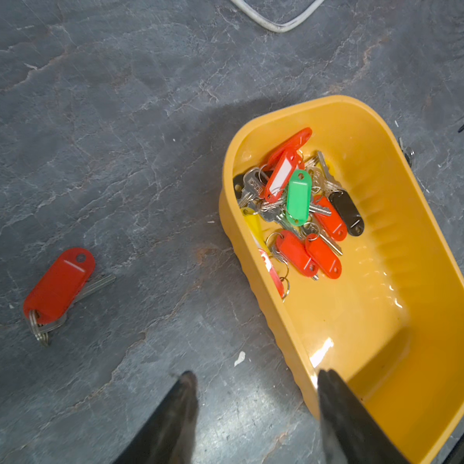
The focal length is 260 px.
In the gripper's own coordinates, how far up or down is the green-tagged key at pixel x=300, y=184 from its approach axis? Answer in a sentence.

Moving 1.8 cm up aligns it.

How deep is the red tag at pixel x=50, y=298 relative to the fingertips, in the gripper's pointing direction? Answer in a sentence.

It's 6.7 cm.

Need to know: does aligning with the red-tagged key at pixel x=326, y=260 require a leftward move of the jaws?

No

how far left-right is the red tag at pixel x=50, y=298 relative to the hand
Tell me briefly.

Estimate: 13.2 cm to the left.

What is the lateral distance, with direction, from the gripper tips to the green-tagged key at pixel x=300, y=184? Answer in a sentence.

It comes to 3.9 cm to the right.

